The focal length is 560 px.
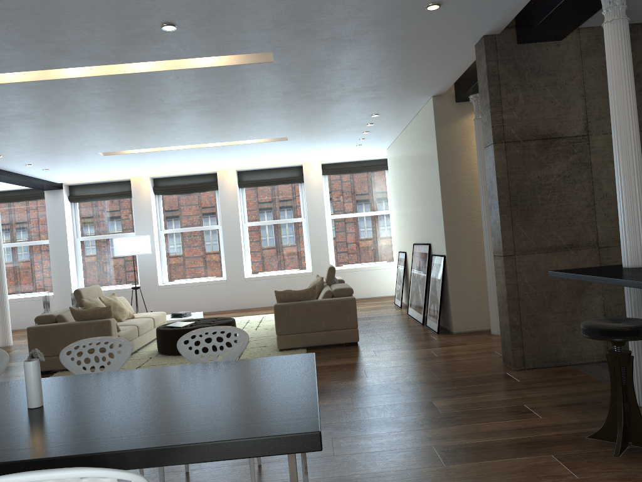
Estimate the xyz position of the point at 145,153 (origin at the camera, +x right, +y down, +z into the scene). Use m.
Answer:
(-2.89, -1.44, 9.14)

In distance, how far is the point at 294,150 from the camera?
401 inches

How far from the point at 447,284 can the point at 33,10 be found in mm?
5311

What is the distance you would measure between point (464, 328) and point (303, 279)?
17.8ft

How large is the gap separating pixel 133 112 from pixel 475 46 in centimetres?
388

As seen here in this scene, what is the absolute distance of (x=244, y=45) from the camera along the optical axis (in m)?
4.69

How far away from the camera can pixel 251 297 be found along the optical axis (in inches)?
469

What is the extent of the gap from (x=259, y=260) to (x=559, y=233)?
26.6 feet

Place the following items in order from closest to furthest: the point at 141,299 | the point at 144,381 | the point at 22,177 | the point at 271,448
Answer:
the point at 271,448 → the point at 144,381 → the point at 22,177 → the point at 141,299

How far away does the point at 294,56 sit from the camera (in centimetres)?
506

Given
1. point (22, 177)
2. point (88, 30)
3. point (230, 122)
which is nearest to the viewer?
point (88, 30)

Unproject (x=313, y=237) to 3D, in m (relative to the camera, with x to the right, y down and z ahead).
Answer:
(-0.15, -0.07, 11.95)

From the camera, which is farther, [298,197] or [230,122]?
[298,197]

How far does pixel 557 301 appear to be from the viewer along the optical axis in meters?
4.96

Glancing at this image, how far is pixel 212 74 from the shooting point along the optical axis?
5390mm

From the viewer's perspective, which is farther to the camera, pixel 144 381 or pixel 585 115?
pixel 585 115

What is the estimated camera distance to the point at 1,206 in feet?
39.9

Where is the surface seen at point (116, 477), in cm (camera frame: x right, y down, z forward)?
(-47, 54, 127)

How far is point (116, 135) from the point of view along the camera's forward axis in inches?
302

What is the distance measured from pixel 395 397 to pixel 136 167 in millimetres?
7783

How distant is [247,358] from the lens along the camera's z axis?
6.47m

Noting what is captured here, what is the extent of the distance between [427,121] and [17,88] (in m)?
4.79
